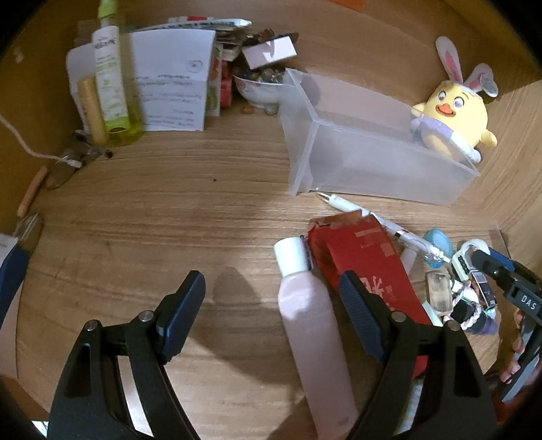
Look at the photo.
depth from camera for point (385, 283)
about 0.119 m
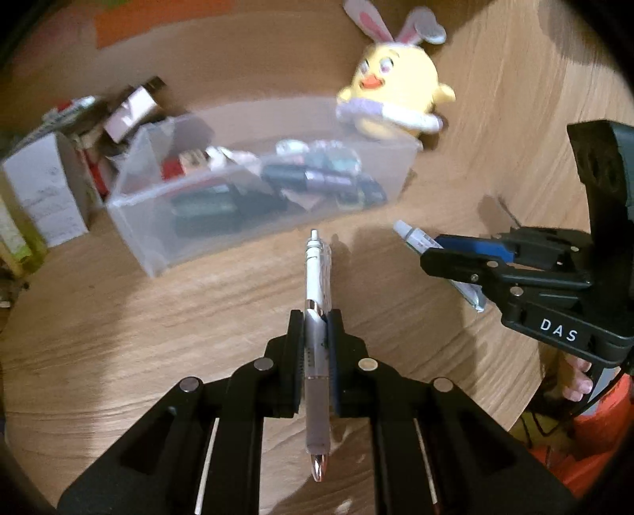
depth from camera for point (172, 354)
about 0.132 m
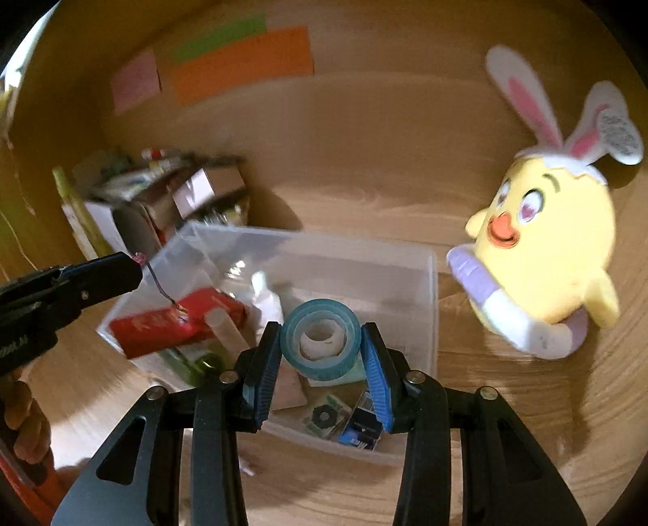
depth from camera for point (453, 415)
about 0.061 m
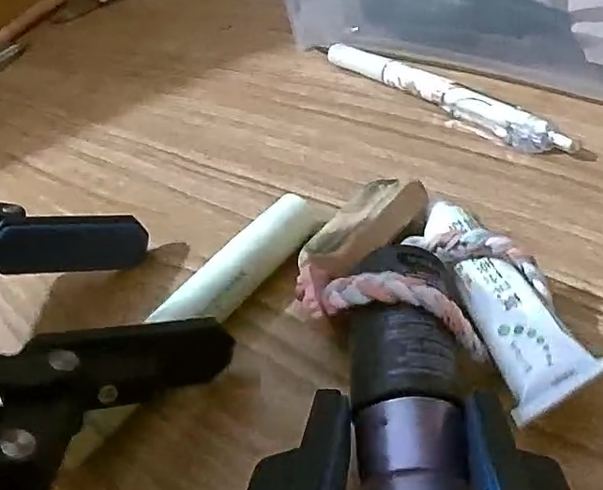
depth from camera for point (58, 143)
about 0.291 m
